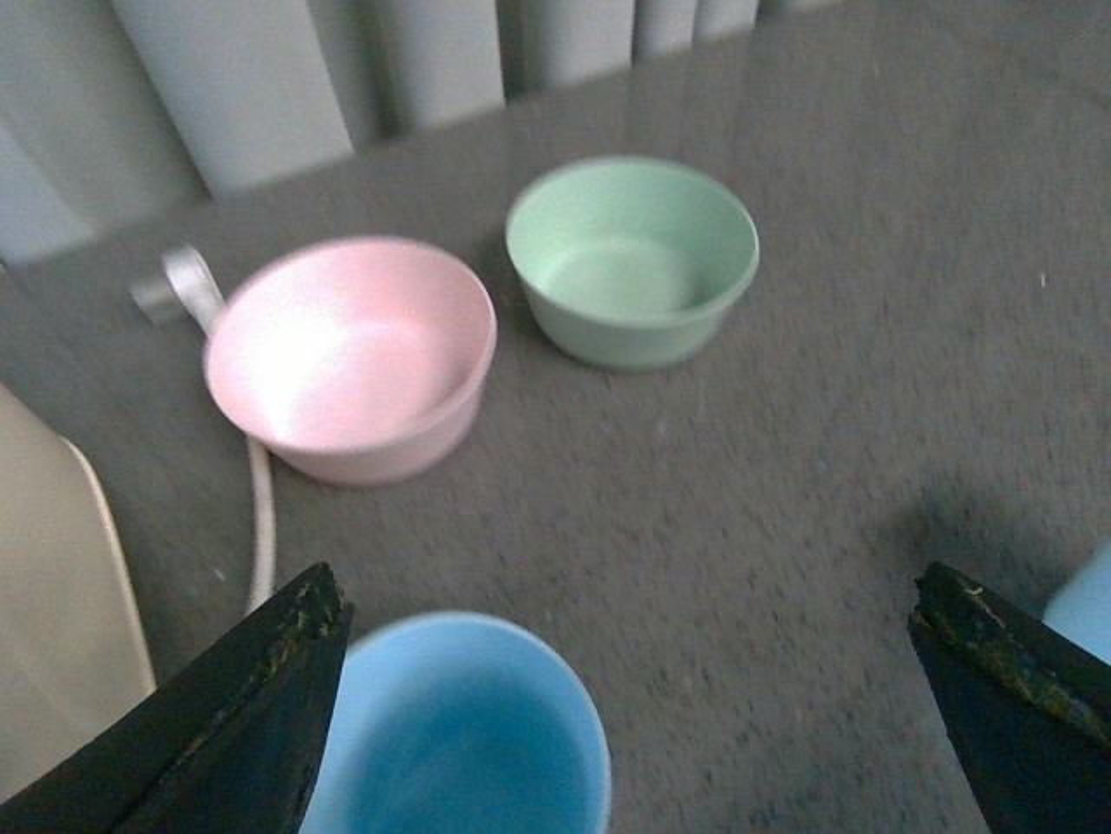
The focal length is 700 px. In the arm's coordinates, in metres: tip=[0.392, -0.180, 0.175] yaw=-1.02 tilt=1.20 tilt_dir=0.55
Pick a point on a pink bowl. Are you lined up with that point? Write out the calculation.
Pink bowl: pixel (349, 355)
Going straight down, the gripper lands at: (587, 735)
Error right in the picture ≈ -0.110 m
Error up in the picture ≈ 0.194 m
Picture right, in the arm's axes = (cos(yaw), sin(yaw)) = (cos(-1.02), sin(-1.02)) = (0.523, -0.852)
Picture up, in the arm's axes = (-sin(yaw), cos(yaw)) = (0.852, 0.523)
Move = error right · picture right + error up · picture up = -0.110 · (0.523, -0.852) + 0.194 · (0.852, 0.523) = (0.108, 0.195) m
Goal = tip + move = (0.392, -0.180) + (0.108, 0.195) = (0.500, 0.015) m
Length of the move = √(0.108² + 0.195²) = 0.223 m
Lined up (within 0.02 m)? 0.223 ≥ 0.02, so no
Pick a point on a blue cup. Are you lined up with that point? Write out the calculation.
Blue cup: pixel (473, 756)
Going straight down, the gripper lands at: (587, 735)
Error right in the picture ≈ -0.033 m
Error up in the picture ≈ 0.009 m, ignoring height (the point only appears below the landing spot because of the viewpoint)
Picture right, in the arm's axes = (cos(yaw), sin(yaw)) = (cos(-1.02), sin(-1.02)) = (0.523, -0.852)
Picture up, in the arm's axes = (-sin(yaw), cos(yaw)) = (0.852, 0.523)
Move = error right · picture right + error up · picture up = -0.033 · (0.523, -0.852) + 0.009 · (0.852, 0.523) = (-0.010, 0.033) m
Goal = tip + move = (0.392, -0.180) + (-0.010, 0.033) = (0.382, -0.147) m
Length of the move = √((-0.010)² + 0.033²) = 0.034 m
Lined up (within 0.02 m)? 0.034 ≥ 0.02, so no
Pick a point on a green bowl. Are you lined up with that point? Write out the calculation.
Green bowl: pixel (634, 252)
Going straight down, the gripper lands at: (587, 735)
Error right in the picture ≈ 0.036 m
Error up in the picture ≈ 0.274 m
Picture right, in the arm's axes = (cos(yaw), sin(yaw)) = (cos(-1.02), sin(-1.02)) = (0.523, -0.852)
Picture up, in the arm's axes = (-sin(yaw), cos(yaw)) = (0.852, 0.523)
Move = error right · picture right + error up · picture up = 0.036 · (0.523, -0.852) + 0.274 · (0.852, 0.523) = (0.252, 0.113) m
Goal = tip + move = (0.392, -0.180) + (0.252, 0.113) = (0.644, -0.067) m
Length of the move = √(0.252² + 0.113²) = 0.276 m
Lined up (within 0.02 m)? 0.276 ≥ 0.02, so no
